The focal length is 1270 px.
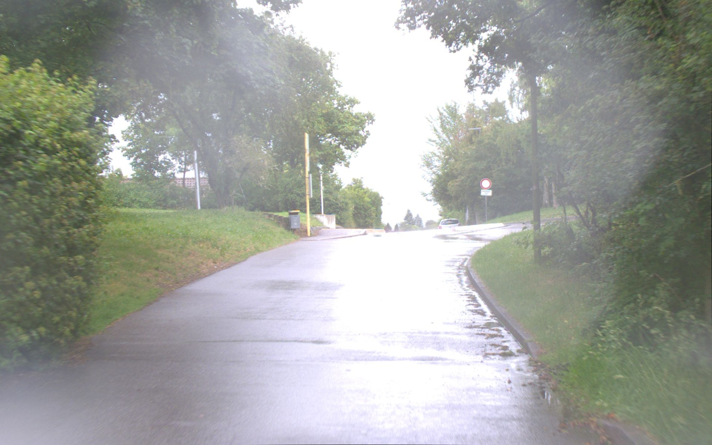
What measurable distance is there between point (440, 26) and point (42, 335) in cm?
897

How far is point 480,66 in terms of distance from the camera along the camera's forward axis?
770 inches

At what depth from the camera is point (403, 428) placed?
8307 millimetres

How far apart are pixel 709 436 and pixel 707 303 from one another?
3.19 metres

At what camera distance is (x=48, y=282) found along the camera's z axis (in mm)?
10613

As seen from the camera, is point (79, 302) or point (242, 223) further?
point (242, 223)

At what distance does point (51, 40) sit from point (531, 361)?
29.5 ft

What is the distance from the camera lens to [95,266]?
1205cm

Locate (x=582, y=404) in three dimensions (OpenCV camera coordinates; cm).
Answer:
(172, 139, 954)

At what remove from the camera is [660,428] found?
300 inches

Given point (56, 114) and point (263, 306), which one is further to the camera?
point (263, 306)

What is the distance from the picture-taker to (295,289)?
66.2 feet

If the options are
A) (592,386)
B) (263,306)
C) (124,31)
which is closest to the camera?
(592,386)

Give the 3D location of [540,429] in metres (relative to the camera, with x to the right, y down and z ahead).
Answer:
(1.23, 1.38, 8.33)

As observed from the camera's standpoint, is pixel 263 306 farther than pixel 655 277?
Yes

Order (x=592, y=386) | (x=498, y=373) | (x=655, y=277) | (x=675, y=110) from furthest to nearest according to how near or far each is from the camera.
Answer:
1. (x=498, y=373)
2. (x=655, y=277)
3. (x=592, y=386)
4. (x=675, y=110)

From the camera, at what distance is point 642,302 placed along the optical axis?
10694 millimetres

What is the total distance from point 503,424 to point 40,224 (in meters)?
4.11

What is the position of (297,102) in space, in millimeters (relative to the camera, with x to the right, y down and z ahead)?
(-1889, -3858, 42751)

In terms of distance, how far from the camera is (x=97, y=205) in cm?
1265

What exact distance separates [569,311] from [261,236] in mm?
19169

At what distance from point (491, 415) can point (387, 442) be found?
1.16 metres

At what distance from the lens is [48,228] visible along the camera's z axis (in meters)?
10.6
